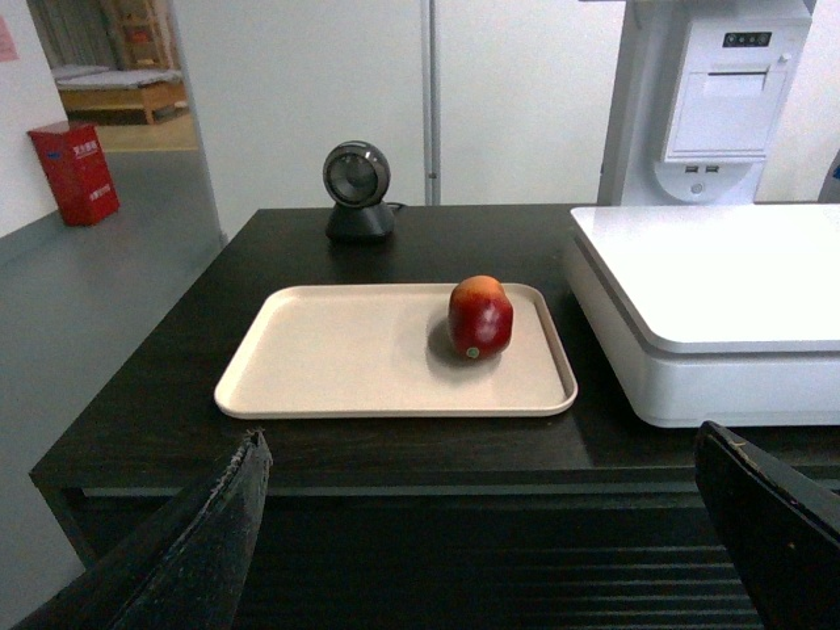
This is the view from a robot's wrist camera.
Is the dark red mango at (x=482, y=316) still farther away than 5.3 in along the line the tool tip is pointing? yes
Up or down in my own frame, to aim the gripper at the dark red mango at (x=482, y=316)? down
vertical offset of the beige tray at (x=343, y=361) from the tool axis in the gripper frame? down: 21.2 cm
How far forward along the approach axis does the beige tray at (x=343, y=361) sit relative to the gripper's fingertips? 34.0 cm
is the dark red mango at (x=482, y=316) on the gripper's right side yes
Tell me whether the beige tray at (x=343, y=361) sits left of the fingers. yes
